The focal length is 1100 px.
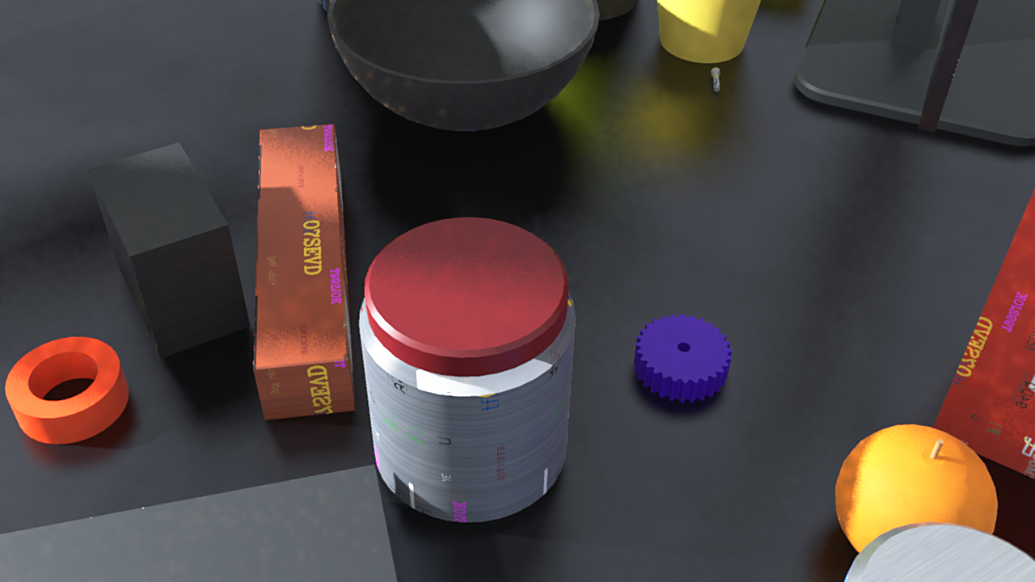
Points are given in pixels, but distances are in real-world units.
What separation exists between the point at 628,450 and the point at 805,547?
0.299 ft

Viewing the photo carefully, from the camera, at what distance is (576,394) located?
21.54 inches

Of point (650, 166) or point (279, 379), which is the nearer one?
point (279, 379)

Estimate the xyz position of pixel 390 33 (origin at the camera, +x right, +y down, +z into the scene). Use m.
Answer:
(-0.087, -0.175, 0.749)

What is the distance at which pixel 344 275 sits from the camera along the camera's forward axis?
57.7 cm

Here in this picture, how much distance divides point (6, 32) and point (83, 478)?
426 mm

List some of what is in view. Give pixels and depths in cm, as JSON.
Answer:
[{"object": "jar", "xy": [468, 367], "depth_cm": 42.1}, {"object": "block", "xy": [171, 248], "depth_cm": 52.3}]

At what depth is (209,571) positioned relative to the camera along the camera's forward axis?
1.443 feet

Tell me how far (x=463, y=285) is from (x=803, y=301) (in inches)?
9.27

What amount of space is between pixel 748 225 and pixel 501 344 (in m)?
0.271

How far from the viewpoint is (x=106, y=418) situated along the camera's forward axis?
0.525 meters

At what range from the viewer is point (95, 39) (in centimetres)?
78.5

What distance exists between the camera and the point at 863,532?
1.482 ft

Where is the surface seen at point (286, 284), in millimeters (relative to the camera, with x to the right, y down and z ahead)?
(-115, -3, 548)

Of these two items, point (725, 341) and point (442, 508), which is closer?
point (442, 508)

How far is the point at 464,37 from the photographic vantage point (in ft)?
2.520

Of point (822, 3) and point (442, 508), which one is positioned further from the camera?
point (822, 3)

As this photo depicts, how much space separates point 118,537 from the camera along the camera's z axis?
0.451 m
